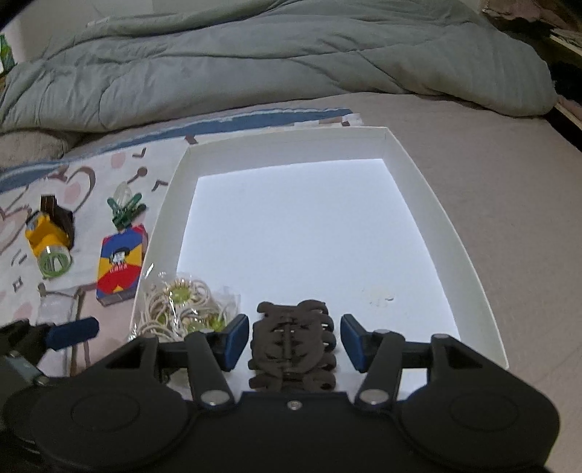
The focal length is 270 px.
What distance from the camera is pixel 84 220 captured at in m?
0.30

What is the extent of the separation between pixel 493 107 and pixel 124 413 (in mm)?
886

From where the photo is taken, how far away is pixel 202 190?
1.074ft

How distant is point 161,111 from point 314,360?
0.57m

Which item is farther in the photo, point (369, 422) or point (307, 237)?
point (307, 237)

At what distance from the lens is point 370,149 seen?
338 mm

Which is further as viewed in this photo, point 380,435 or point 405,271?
point 405,271

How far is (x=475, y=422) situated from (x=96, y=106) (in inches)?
28.83

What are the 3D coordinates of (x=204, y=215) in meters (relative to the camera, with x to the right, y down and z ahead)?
(-0.108, -0.044, 0.301)

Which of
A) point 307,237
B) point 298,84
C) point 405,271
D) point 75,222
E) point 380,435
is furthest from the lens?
point 298,84

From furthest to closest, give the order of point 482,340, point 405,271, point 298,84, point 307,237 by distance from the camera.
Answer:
1. point 298,84
2. point 307,237
3. point 405,271
4. point 482,340

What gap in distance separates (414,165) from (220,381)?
28.2 centimetres

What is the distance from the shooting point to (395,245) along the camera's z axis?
0.26m

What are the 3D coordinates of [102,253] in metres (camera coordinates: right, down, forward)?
(-0.225, 0.000, 0.254)

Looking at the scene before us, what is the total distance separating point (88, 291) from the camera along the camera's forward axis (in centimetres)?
23.8

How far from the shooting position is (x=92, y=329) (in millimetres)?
170

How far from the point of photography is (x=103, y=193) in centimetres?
32.5

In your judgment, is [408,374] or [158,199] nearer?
[408,374]

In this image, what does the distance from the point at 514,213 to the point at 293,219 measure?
337 millimetres

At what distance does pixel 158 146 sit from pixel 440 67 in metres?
0.65

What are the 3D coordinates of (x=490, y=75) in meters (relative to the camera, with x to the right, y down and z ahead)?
(0.541, -0.497, 0.488)

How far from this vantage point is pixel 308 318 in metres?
0.17

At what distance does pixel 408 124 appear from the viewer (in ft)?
1.48
